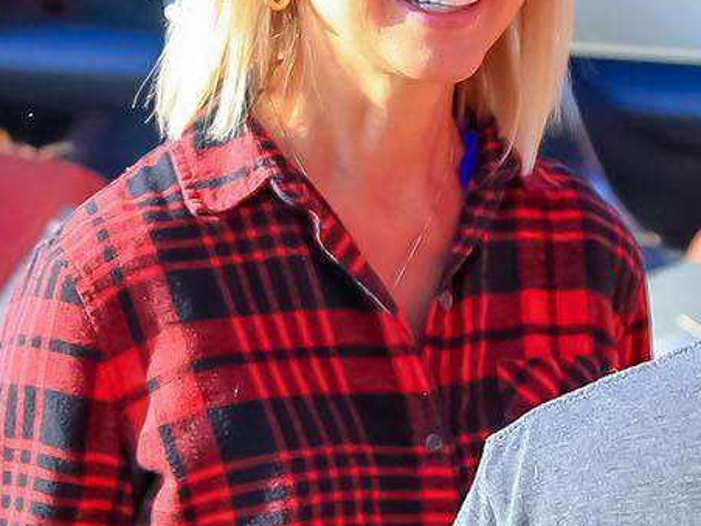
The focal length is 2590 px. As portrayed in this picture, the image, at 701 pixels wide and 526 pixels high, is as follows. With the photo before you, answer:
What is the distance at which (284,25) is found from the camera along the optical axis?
174 cm

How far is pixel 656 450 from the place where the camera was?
3.34 feet

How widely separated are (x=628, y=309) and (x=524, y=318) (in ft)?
0.42

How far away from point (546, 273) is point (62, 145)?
2341 mm

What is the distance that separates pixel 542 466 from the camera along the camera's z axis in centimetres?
106

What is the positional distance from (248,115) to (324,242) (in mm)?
121

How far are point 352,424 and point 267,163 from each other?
6.8 inches

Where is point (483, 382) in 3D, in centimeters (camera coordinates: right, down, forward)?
(9, 8, 168)

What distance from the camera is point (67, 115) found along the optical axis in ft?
13.3

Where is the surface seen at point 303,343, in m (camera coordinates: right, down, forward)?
(-0.03, 0.05, 1.62)

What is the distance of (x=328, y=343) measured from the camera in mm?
1630

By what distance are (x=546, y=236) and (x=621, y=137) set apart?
2.18 metres

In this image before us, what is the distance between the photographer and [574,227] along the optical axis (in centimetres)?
178

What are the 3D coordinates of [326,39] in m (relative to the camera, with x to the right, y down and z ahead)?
(-0.02, -0.15, 1.71)

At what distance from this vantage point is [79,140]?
4005 mm

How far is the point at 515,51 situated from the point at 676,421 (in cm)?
81

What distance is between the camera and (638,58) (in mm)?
3854

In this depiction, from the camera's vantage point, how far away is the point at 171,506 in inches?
62.7
